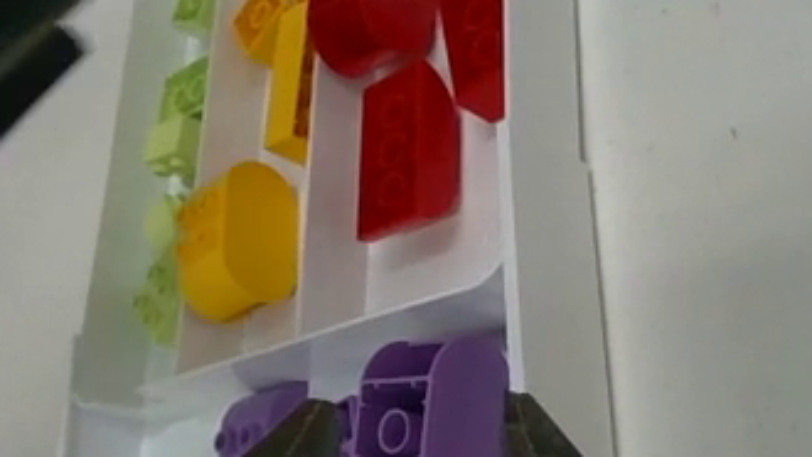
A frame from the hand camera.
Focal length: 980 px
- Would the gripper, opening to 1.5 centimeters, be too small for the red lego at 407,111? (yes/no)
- Yes.
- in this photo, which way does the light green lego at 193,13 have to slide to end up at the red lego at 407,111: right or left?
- Right.
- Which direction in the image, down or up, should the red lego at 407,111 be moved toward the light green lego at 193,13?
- Up.
